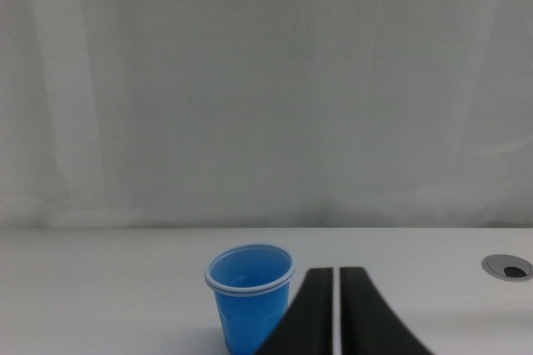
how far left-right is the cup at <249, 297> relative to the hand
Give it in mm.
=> Left by 61 millimeters
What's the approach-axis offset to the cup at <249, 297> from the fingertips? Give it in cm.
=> About 19.0 centimeters
